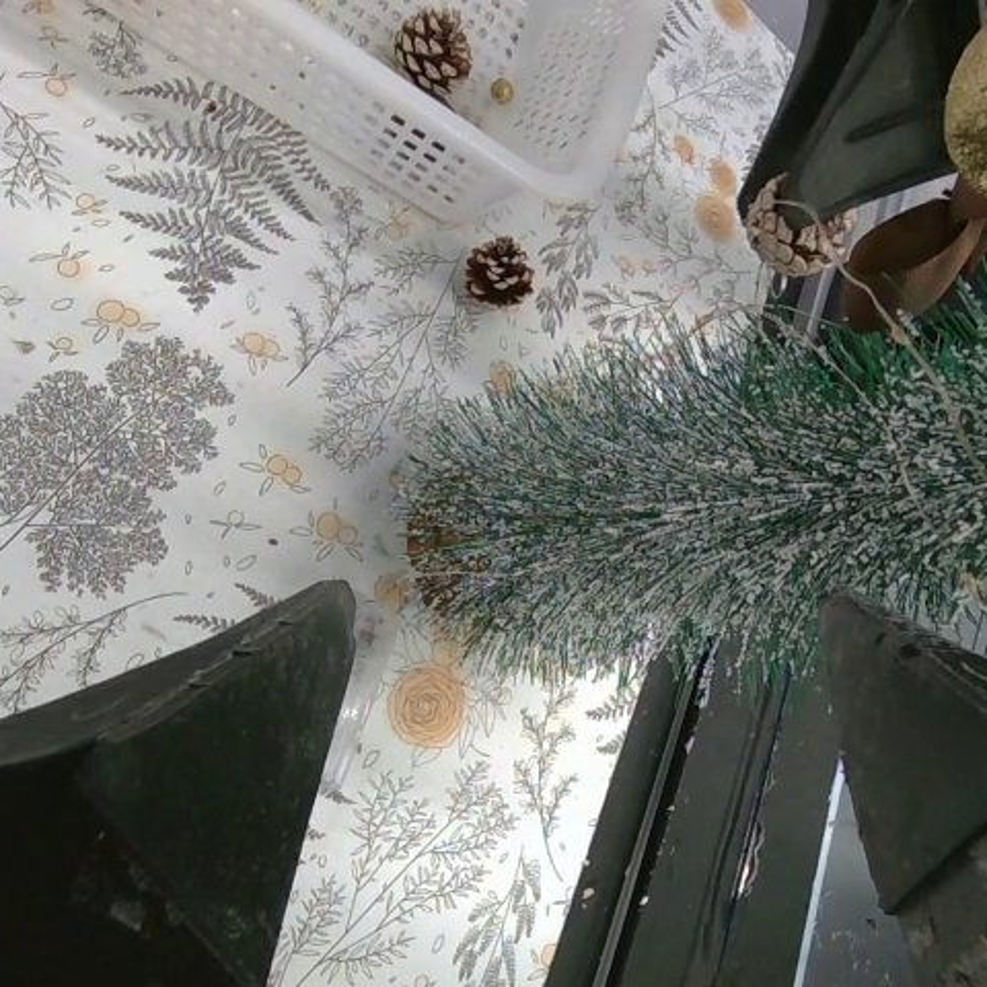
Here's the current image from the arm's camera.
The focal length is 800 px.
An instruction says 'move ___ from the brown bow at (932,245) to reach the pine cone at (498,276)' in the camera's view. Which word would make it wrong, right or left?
right

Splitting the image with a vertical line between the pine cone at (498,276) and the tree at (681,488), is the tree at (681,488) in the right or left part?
right

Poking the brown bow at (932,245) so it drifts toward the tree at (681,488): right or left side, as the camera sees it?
right

